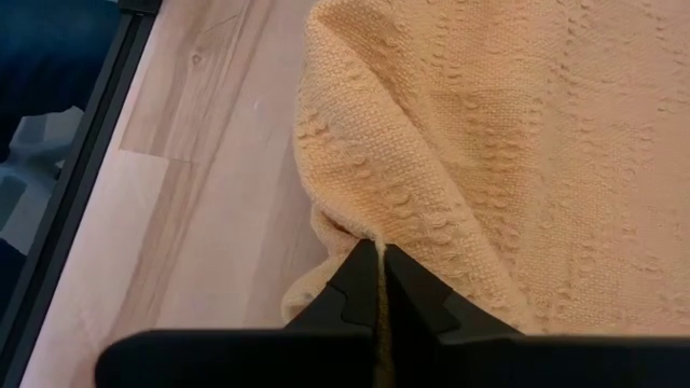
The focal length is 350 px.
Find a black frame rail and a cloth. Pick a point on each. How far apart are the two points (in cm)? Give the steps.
Black frame rail: at (37, 283), depth ≈ 17.2 cm
Cloth: at (492, 134), depth ≈ 16.2 cm
Gap across the image ≈ 23.4 cm
Depth gap = 17.2 − 16.2 = 1.0 cm
Total distance = √(gap across the image² + depth gap²) = √(23.4² + 1.0²) = 23.4 cm
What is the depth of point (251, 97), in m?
0.190
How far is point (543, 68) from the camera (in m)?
0.170
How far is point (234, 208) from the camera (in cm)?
17.5
